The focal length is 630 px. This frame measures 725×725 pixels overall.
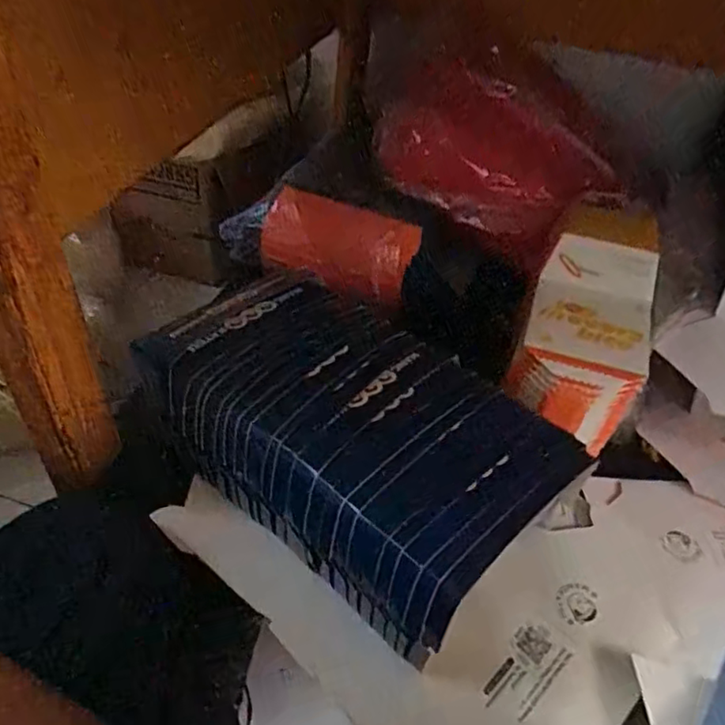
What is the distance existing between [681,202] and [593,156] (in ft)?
0.346

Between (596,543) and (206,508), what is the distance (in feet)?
1.118

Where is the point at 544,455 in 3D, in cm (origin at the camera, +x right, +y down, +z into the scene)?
(13.1, 6.7, 45.3)

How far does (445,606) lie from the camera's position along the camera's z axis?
38.8cm

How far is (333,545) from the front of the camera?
441mm

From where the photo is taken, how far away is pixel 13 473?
74.0cm

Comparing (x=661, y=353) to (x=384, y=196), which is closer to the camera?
(x=661, y=353)

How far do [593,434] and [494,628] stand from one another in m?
0.200

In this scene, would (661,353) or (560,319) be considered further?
(661,353)

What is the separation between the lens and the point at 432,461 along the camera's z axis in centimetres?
44.7

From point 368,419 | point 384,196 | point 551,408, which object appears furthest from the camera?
point 384,196

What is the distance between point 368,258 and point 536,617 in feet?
1.338

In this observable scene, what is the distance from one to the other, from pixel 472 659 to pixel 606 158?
48.9 cm

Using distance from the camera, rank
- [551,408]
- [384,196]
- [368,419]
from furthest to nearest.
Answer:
[384,196], [551,408], [368,419]

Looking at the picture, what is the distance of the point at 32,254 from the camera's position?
0.397 meters

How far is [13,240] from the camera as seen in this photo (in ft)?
1.244

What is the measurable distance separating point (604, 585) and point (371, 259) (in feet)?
1.328

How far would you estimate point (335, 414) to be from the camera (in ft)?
1.565

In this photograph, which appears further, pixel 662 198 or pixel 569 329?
pixel 662 198

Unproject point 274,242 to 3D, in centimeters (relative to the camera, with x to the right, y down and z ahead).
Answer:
(-10.4, -14.3, 75.3)

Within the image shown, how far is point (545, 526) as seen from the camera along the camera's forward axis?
54.2 cm

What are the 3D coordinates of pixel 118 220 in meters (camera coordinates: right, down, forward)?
(-0.336, -0.194, 0.868)

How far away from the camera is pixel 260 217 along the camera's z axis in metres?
0.748
